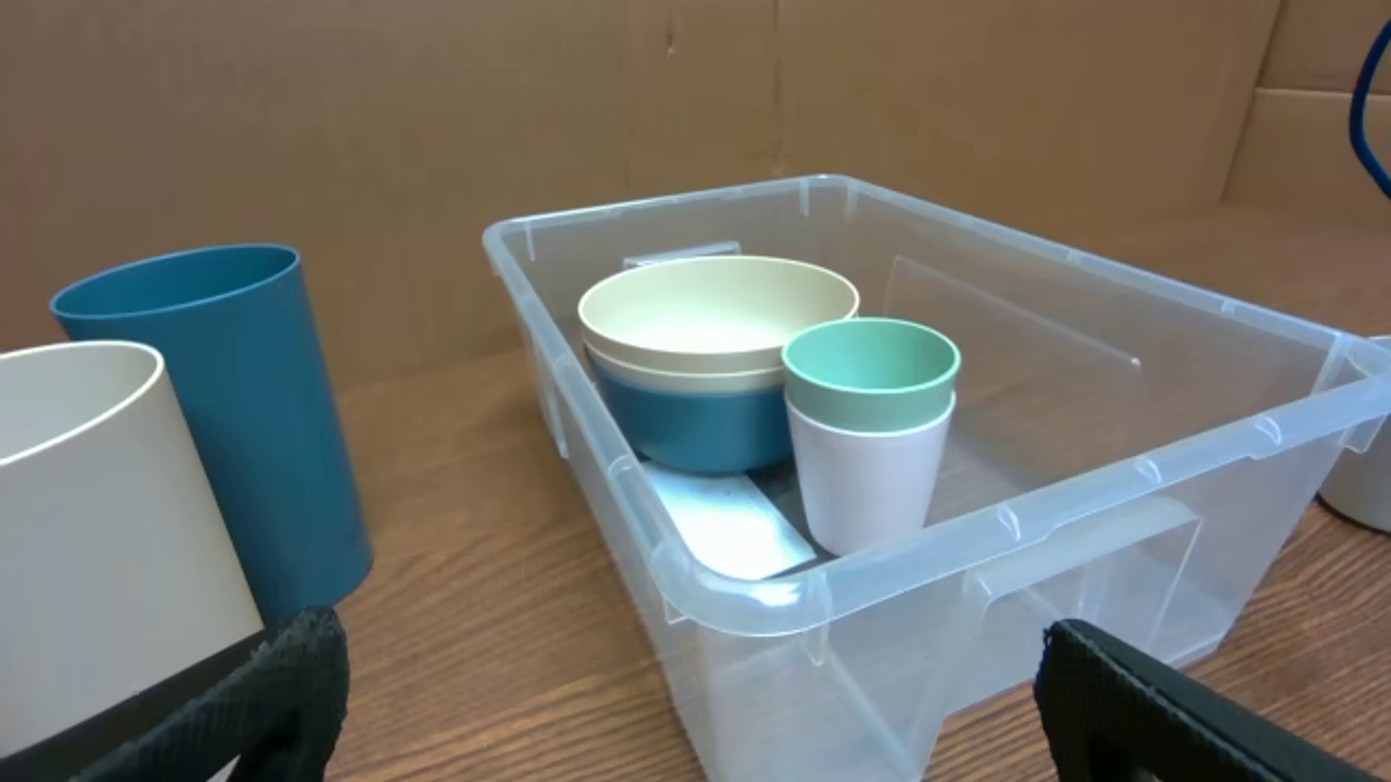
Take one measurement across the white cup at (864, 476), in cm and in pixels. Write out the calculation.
True size ~ 6.2 cm
Edge pixels: (798, 481), (937, 472)
Size in the image = sqrt((937 - 798)**2 + (481 - 472)**2) = 139 px
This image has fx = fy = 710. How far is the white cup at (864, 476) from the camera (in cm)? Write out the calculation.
Distance from the camera = focal length * true size / size in the image = 710 * 6.2 / 139 = 31.7 cm
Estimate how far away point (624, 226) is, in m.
0.491
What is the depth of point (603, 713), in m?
0.290
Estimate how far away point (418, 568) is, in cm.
37.6
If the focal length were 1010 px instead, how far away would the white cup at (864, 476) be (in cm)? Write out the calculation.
Distance from the camera = focal length * true size / size in the image = 1010 * 6.2 / 139 = 45.1 cm
